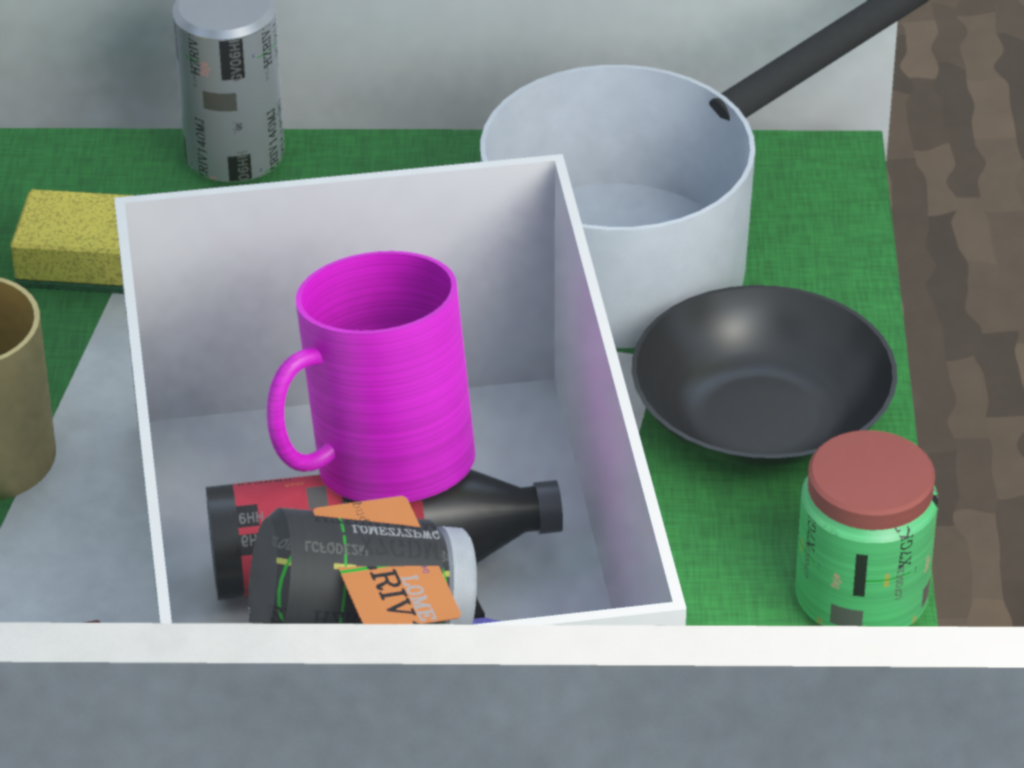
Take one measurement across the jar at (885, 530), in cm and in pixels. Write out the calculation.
Real size ≈ 7.4 cm
Edges: (799, 525), (934, 534)
Apparent size = √((934 − 799)² + (534 − 525)²) = 135 px
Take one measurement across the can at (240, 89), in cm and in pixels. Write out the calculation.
Real size ≈ 6.5 cm
Edges: (179, 93), (280, 87)
Apparent size = √((280 − 179)² + (93 − 87)²) = 101 px
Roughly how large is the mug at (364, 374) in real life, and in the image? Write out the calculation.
Real size ≈ 13.7 cm
Edges: (351, 256), (378, 498)
Apparent size = √((378 − 351)² + (498 − 256)²) = 244 px
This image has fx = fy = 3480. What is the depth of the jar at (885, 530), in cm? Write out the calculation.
Distance = focal length × real size ÷ apparent size = 3480 × 7.4 ÷ 135 = 190.8 cm
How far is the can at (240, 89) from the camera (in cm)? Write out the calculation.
Distance = focal length × real size ÷ apparent size = 3480 × 6.5 ÷ 101 = 224.0 cm
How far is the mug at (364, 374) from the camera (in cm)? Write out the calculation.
Distance = focal length × real size ÷ apparent size = 3480 × 13.7 ÷ 244 = 195.4 cm
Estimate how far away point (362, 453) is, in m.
1.917
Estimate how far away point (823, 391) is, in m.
2.113
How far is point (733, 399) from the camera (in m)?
2.108
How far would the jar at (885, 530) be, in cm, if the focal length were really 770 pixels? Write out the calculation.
Distance = focal length × real size ÷ apparent size = 770 × 7.4 ÷ 135 = 42.2 cm
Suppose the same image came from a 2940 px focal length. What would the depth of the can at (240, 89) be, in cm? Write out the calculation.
Distance = focal length × real size ÷ apparent size = 2940 × 6.5 ÷ 101 = 189.2 cm
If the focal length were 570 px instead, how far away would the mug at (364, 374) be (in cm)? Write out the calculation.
Distance = focal length × real size ÷ apparent size = 570 × 13.7 ÷ 244 = 32.0 cm
